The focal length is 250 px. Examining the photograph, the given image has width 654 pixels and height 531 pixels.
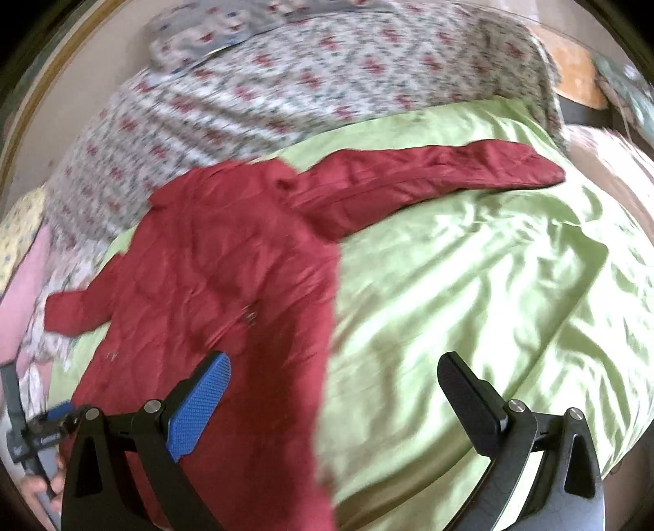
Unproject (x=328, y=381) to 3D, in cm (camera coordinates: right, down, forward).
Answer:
(-0.4, 10.2, 23.6)

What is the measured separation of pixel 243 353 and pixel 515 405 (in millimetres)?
256

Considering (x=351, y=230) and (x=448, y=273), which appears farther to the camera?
(x=351, y=230)

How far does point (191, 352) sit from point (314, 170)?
306mm

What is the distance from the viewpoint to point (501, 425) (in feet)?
0.18

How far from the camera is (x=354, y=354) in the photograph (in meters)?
0.25

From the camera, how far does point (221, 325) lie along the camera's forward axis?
0.921ft

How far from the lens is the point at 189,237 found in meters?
0.36

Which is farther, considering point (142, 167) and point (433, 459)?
point (142, 167)

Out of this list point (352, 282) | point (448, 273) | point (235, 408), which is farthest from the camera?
point (352, 282)

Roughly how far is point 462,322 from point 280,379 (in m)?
0.18

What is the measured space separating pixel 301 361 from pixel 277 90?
53.1 centimetres

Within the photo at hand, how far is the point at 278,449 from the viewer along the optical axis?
0.18 metres

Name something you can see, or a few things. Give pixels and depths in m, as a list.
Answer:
- coat (229, 261): 0.324 m
- green sheet (469, 286): 0.243 m

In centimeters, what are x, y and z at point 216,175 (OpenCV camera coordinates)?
(-21.6, -19.6, 40.8)

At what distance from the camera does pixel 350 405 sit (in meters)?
0.21

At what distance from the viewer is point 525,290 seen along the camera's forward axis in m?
0.20

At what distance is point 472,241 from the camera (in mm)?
272
